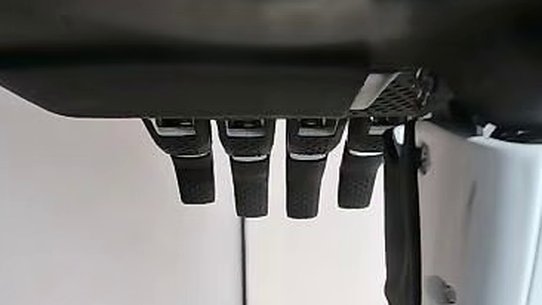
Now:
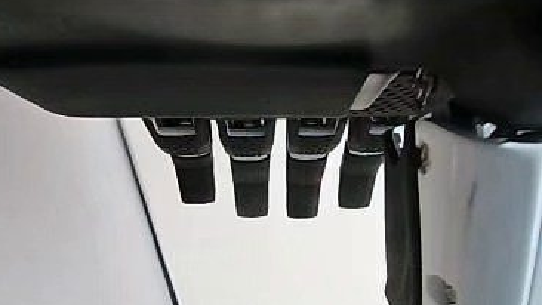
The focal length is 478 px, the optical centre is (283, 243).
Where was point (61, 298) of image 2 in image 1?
[157, 285]
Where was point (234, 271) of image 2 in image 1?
out of view
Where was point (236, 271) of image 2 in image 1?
out of view
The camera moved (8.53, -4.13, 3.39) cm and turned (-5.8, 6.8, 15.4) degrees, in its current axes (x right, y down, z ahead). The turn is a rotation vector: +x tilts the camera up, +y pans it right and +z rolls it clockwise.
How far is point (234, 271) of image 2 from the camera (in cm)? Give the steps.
Same point in image 1: out of view, so can't triangulate
Estimated depth ≈ 150.4 cm
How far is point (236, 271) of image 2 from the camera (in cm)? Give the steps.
Same point in image 1: out of view, so can't triangulate
Estimated depth ≈ 150.3 cm
